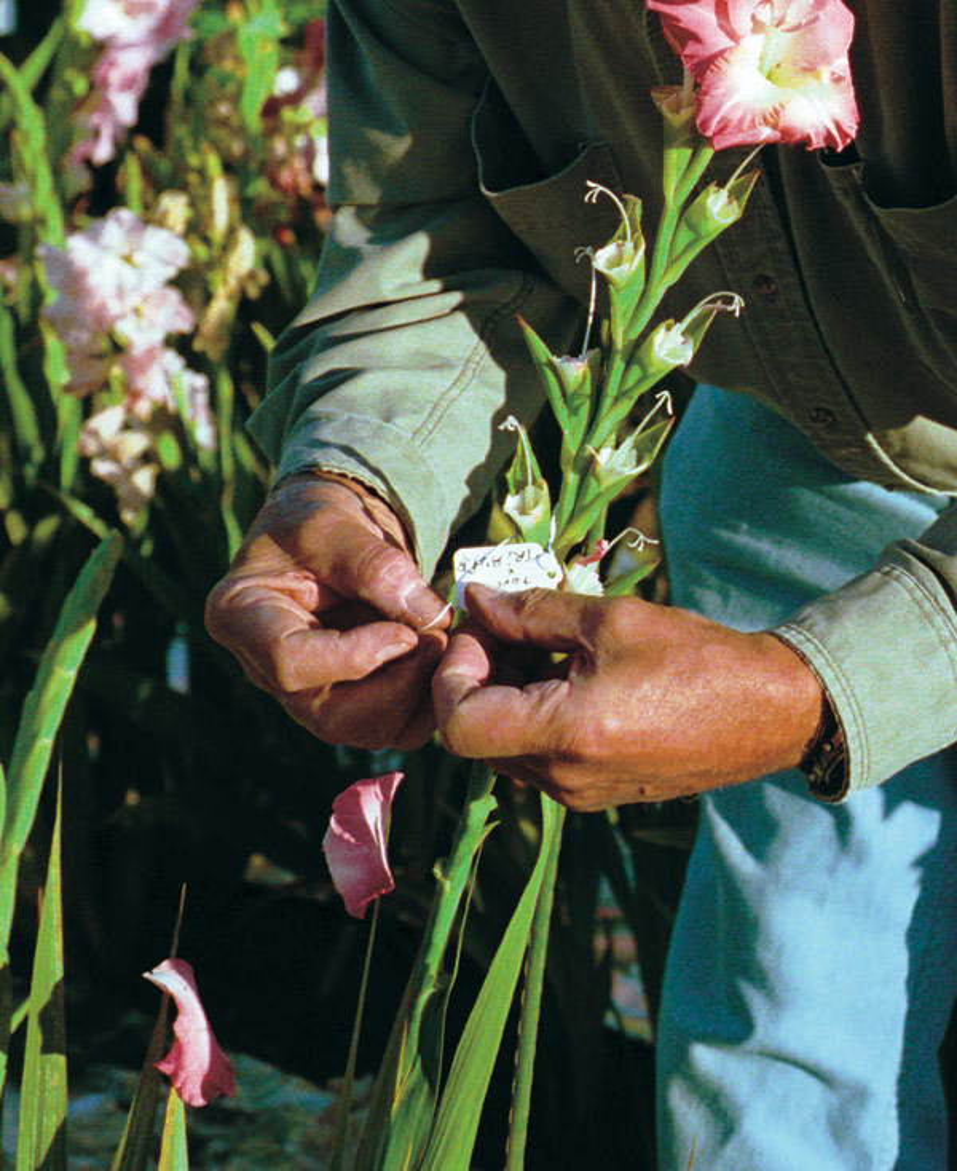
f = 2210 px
- Find the distance between the pale pink gladiolus in background located at x=125, y=342 and the camera. (Unit: centimeters) Round it.
- about 131 centimeters
